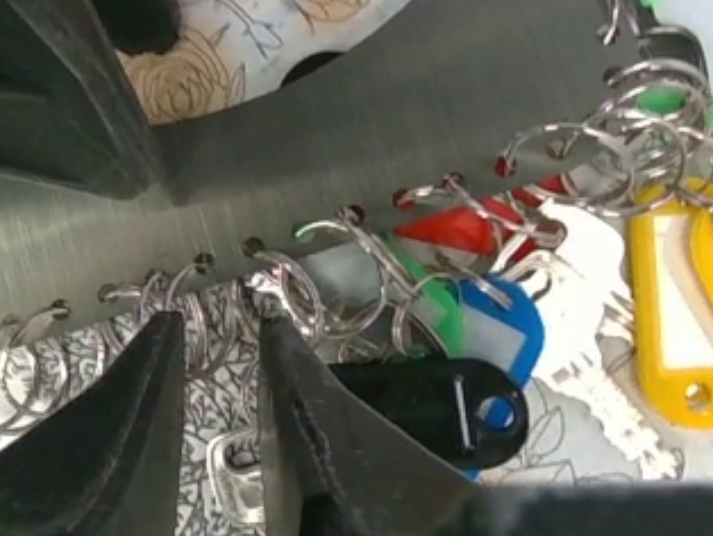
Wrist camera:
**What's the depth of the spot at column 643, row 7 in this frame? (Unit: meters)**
Maybe 0.183m.

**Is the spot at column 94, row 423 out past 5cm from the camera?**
yes

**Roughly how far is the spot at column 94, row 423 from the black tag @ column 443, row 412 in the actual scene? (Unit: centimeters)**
Around 8.8cm.

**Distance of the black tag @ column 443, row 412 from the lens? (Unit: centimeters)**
Maybe 17.0cm.

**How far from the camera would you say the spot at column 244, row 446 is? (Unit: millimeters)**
The depth is 180mm.

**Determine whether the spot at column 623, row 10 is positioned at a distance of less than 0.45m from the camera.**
yes

